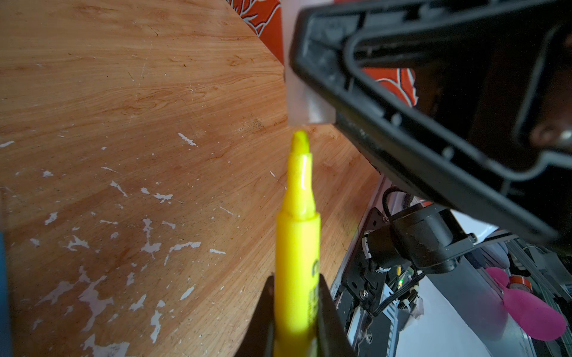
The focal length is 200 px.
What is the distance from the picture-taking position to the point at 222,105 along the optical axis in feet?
1.20

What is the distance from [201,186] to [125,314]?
0.14 metres

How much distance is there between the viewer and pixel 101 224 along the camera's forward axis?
0.20 meters

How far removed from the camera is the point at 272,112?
1.426ft

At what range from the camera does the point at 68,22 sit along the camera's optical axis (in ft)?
0.94

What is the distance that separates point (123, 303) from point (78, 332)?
0.03 meters

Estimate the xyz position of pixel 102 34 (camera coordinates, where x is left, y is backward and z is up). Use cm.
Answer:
(28.9, -30.7, 19.5)

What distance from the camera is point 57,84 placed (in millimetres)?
240

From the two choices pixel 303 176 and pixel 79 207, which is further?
pixel 79 207

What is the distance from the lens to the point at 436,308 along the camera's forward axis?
393 mm

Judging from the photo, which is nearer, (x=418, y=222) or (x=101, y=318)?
(x=101, y=318)

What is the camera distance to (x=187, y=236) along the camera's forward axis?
23.2 cm

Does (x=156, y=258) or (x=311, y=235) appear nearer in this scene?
(x=311, y=235)

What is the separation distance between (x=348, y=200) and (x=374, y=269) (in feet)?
0.42

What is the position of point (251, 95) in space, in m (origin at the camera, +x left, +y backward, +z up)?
(0.083, -0.427, 0.152)

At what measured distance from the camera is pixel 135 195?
0.23m

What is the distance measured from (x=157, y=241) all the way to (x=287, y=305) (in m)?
0.21
